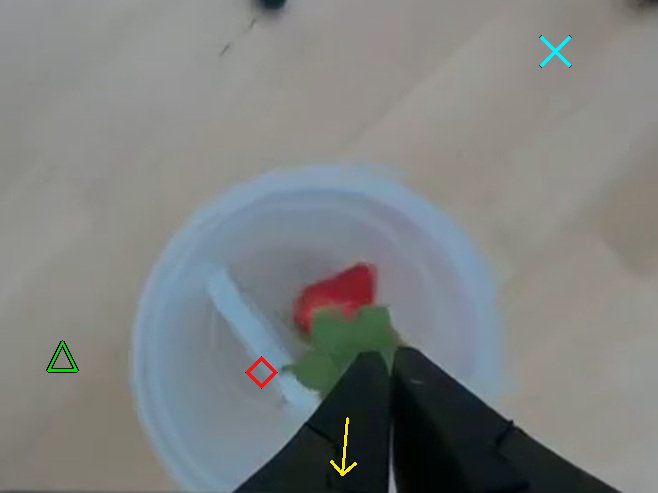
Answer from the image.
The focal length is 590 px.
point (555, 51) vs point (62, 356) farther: point (555, 51)
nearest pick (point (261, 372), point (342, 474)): point (342, 474)
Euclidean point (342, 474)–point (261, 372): 189 mm
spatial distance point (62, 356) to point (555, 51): 267 mm
